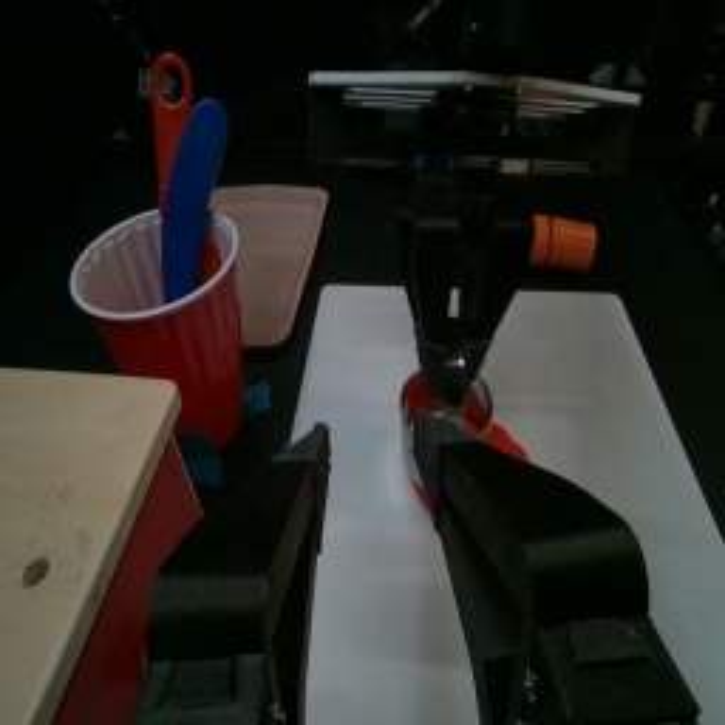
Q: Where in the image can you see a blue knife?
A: (193, 177)
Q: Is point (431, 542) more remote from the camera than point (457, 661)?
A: Yes
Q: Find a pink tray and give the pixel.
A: (278, 250)
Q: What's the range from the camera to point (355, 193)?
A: Looks like 20.0 in.
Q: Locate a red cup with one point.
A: (160, 318)
